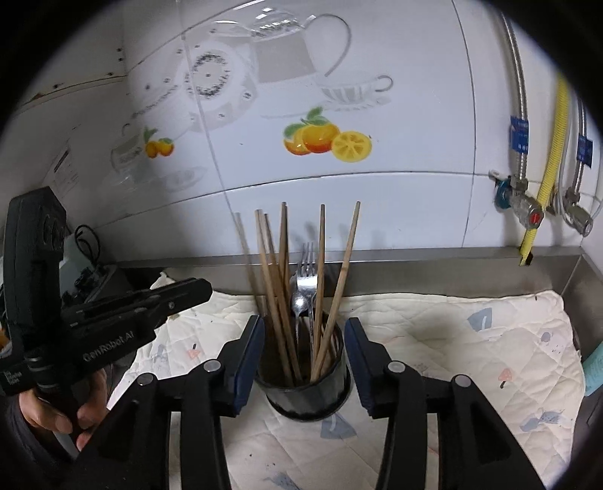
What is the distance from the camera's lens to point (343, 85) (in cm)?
19.1

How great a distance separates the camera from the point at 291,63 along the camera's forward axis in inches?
7.18

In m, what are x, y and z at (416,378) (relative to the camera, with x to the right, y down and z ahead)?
(0.040, 0.041, 0.066)

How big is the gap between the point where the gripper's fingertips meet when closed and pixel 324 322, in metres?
0.120

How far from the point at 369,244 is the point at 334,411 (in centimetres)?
22.5

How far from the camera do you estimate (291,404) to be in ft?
0.667

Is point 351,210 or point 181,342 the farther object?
point 181,342

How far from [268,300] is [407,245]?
20.0cm

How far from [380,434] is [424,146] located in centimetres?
33.8

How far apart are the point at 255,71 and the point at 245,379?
0.932 feet

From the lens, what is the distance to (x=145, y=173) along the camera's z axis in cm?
29.6

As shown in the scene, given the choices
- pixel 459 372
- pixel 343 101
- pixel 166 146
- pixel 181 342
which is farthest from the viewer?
pixel 181 342

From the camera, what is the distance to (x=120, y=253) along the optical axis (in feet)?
1.451

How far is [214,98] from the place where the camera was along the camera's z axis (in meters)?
0.217

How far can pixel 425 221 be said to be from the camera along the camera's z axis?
0.268m

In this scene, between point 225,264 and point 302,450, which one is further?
point 225,264

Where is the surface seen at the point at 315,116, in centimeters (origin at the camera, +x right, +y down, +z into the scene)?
(1.4, -15.9, 21.9)

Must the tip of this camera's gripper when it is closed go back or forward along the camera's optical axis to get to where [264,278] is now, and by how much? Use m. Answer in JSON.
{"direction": "forward", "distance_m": 0.116}

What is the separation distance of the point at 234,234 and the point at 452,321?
35.5 centimetres

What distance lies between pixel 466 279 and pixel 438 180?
152 mm

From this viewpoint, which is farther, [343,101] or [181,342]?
[181,342]

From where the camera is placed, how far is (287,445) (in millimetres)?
214

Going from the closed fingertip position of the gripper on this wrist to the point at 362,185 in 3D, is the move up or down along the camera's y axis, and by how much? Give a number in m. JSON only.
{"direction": "up", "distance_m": 0.126}

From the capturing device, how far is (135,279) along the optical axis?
42.5cm

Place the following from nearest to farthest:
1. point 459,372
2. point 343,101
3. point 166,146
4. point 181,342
point 343,101, point 459,372, point 166,146, point 181,342

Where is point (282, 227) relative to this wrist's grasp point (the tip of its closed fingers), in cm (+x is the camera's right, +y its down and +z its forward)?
(-2.5, -7.3, 12.8)

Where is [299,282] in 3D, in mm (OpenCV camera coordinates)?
(-4, 24, 254)
